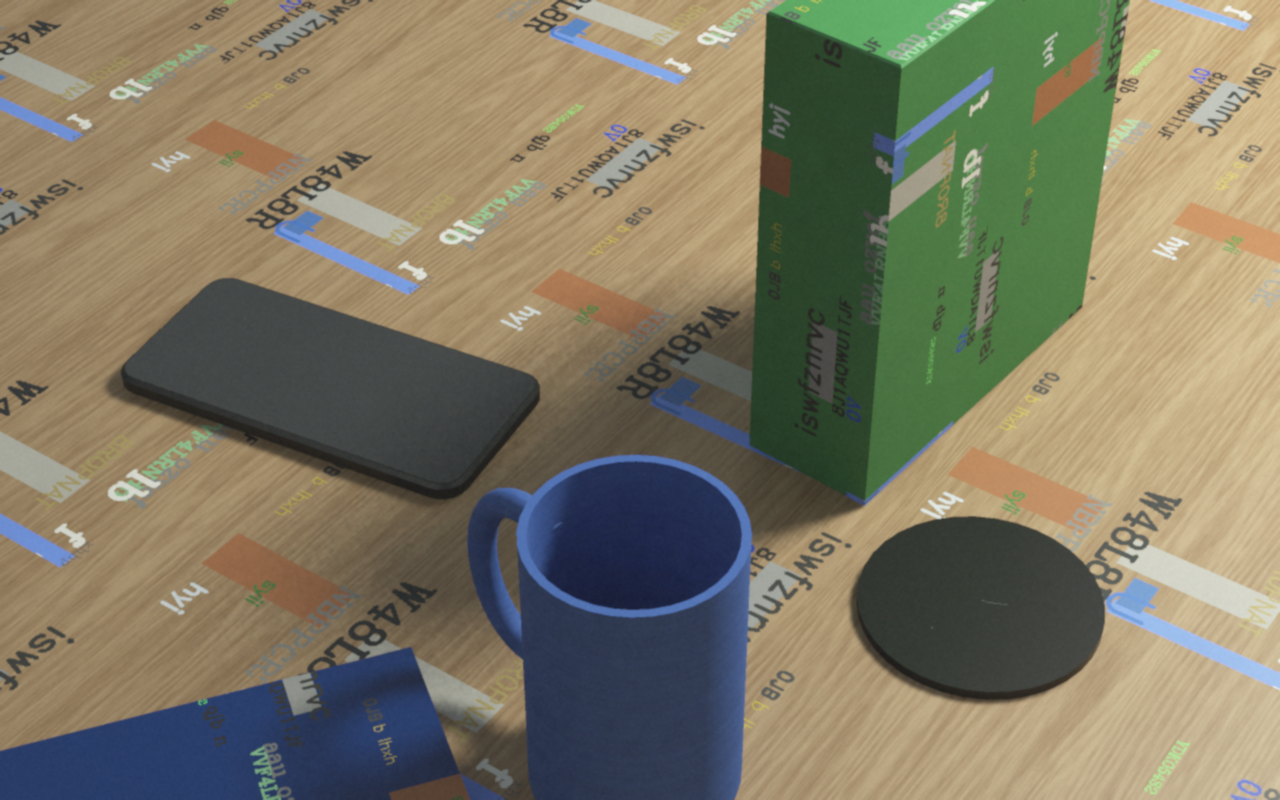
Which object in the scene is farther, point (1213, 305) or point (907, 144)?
point (1213, 305)

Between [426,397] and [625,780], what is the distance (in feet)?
0.769

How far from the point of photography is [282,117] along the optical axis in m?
1.076

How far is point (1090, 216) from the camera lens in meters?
0.928

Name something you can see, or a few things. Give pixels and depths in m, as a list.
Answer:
- coaster (980, 607): 0.825 m
- mug (621, 667): 0.690 m

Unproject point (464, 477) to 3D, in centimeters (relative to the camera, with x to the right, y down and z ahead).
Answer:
(-6.7, 2.9, 87.3)

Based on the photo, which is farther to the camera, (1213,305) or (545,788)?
(1213,305)

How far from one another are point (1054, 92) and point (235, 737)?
37.5cm

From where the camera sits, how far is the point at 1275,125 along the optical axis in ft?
3.511

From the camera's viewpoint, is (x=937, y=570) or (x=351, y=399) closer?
(x=937, y=570)

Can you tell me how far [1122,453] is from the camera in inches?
35.21

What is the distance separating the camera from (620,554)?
2.476 feet

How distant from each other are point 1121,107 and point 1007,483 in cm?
27.6

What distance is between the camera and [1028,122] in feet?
2.763

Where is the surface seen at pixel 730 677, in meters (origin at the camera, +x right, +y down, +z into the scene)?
(0.028, 0.086, 0.716)

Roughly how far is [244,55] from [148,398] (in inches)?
10.26

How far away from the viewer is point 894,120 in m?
0.760

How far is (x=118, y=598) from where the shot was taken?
2.738 feet
